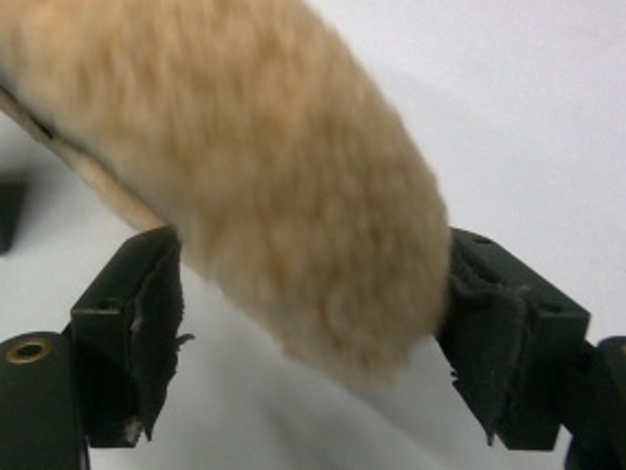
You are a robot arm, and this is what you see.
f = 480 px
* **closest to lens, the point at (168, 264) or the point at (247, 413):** The point at (168, 264)
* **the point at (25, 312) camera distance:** 5.9 inches
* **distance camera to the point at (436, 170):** 8.1 inches
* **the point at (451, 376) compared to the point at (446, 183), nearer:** The point at (451, 376)
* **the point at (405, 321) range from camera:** 3.0 inches
